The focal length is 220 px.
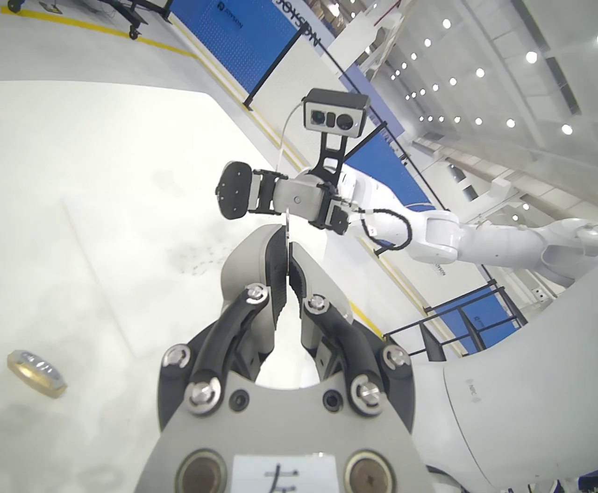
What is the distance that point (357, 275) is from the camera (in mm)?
2850

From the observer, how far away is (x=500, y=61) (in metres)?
3.600

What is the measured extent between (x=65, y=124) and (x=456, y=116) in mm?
7612

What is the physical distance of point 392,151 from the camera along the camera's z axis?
299.3 cm

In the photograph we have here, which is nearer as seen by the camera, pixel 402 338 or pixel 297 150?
pixel 402 338

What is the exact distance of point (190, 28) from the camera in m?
2.660

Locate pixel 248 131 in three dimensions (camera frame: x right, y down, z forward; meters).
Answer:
(-0.511, -1.406, 2.687)

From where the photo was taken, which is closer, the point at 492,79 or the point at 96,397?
the point at 96,397

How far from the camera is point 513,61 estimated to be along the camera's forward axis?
3509 mm

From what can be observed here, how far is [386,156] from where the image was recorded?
303.9cm

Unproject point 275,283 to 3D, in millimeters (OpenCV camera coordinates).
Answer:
(-7, 17, 105)

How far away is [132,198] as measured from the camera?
0.300m

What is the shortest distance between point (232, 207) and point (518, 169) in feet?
21.853

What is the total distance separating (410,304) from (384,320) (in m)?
1.719

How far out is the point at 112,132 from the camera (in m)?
0.329

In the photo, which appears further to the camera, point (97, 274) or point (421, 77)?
point (421, 77)

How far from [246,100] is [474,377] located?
3.616 meters

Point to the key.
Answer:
[288,220]
